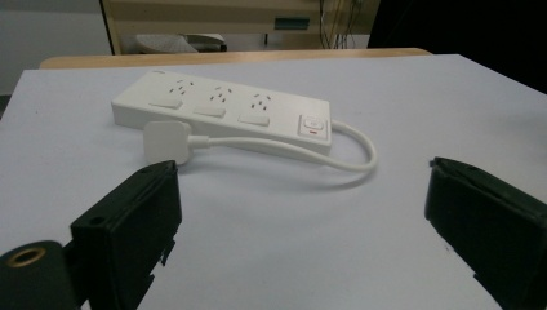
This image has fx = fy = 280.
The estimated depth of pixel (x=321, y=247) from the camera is 203 mm.
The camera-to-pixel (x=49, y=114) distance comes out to 276 mm.
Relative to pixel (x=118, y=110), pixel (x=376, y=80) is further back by 191 mm.
